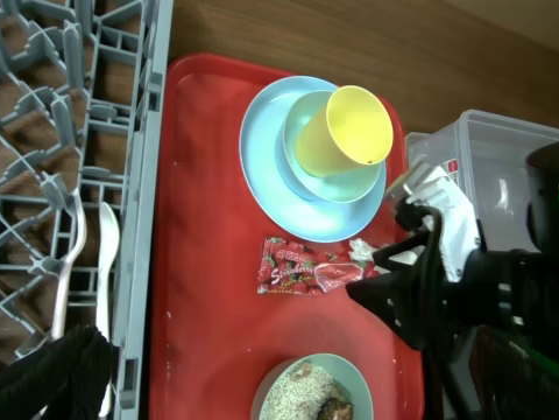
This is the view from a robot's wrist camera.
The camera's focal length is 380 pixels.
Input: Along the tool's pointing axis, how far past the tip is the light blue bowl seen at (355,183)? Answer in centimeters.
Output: About 30.2cm
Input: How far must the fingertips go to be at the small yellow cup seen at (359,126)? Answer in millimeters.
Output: About 288mm
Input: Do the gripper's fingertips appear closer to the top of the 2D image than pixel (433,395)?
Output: Yes
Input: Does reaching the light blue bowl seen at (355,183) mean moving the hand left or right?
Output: Right
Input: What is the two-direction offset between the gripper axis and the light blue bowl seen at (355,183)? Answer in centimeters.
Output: 6.9cm to the right, 7.8cm down
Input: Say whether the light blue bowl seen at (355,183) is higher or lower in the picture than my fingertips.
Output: Higher
